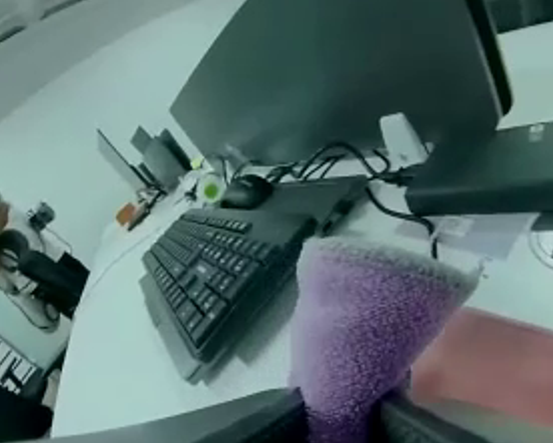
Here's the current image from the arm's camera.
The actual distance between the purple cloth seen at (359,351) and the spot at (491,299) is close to 112 mm.
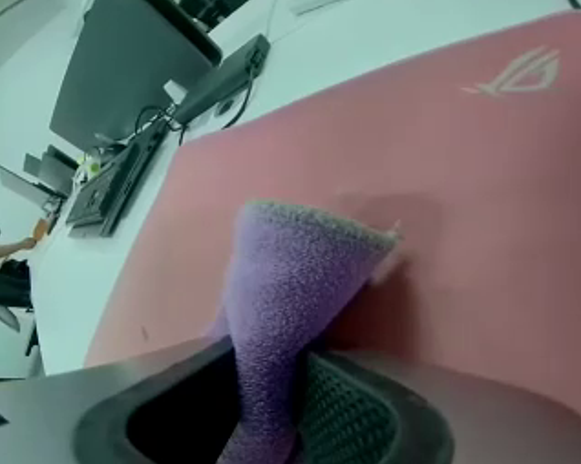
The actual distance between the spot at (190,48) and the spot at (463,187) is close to 464 mm.
